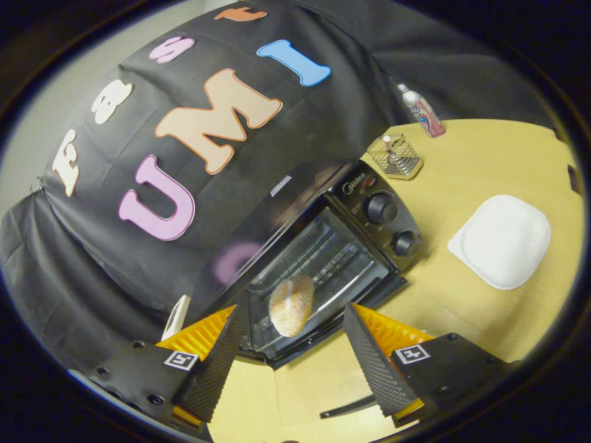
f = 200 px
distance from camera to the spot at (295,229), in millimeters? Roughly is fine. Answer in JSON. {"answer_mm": 190}
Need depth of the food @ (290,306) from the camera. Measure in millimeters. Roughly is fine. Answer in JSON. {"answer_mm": 211}
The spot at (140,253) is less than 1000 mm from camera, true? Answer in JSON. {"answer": true}
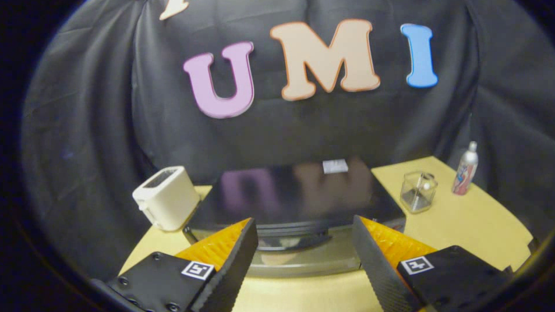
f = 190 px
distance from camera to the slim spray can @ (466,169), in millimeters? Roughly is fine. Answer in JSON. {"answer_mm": 361}
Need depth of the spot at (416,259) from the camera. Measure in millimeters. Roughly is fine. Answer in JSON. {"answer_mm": 59}
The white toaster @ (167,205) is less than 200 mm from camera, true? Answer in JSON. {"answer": false}
